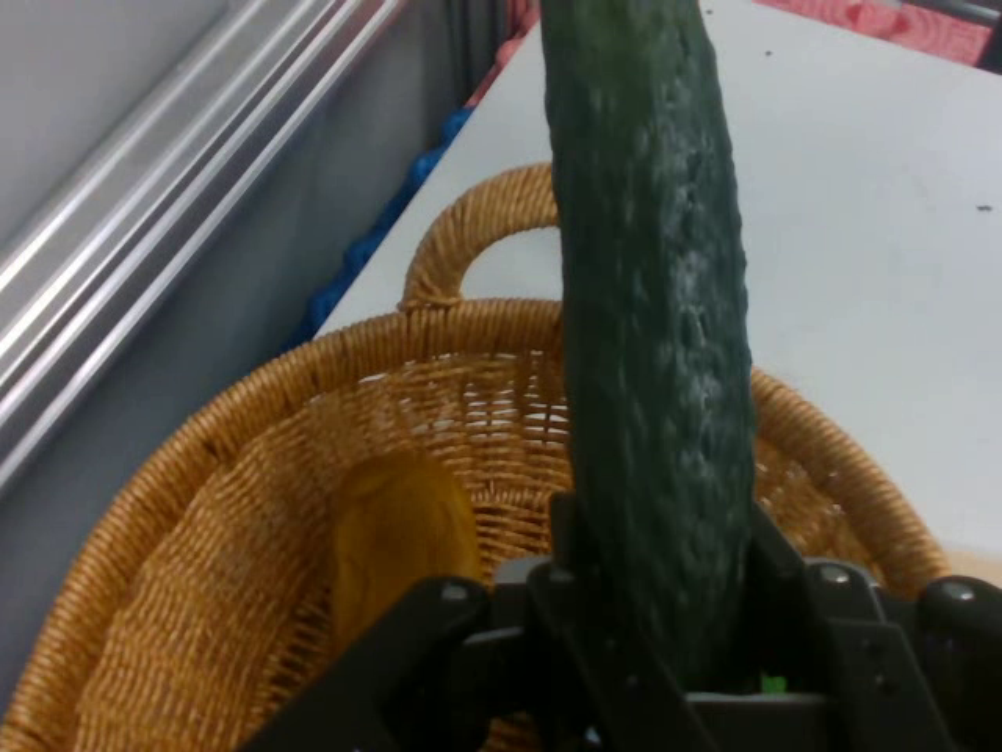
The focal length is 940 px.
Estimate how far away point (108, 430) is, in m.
0.615
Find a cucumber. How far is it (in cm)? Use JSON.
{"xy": [650, 347], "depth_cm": 13.5}
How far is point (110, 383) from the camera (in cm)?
59.3
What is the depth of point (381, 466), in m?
0.306
